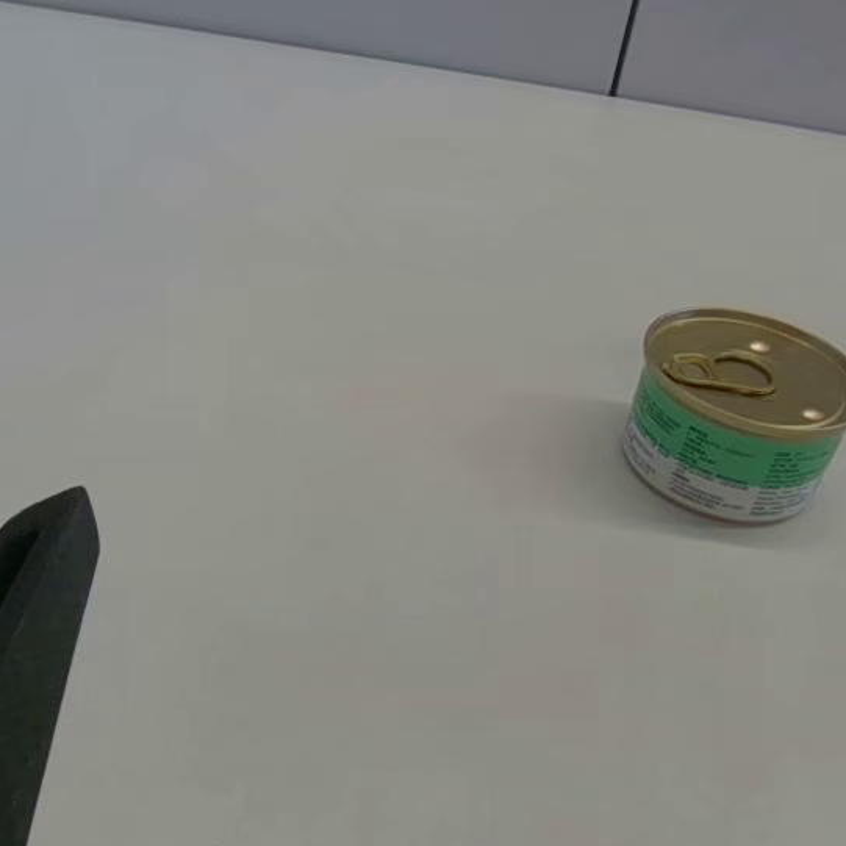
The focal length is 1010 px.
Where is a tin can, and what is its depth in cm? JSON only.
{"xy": [751, 415], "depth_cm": 28.4}
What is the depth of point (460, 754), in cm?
22.5
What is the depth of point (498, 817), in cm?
21.3
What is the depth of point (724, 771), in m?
0.230
